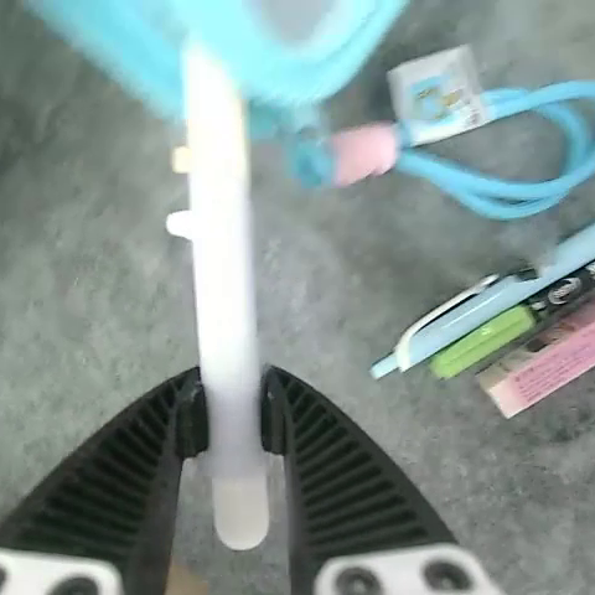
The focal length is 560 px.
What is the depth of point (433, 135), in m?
0.201
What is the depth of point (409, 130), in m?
0.200
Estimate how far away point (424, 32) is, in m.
0.194
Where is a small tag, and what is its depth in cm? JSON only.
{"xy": [436, 92], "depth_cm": 19.8}
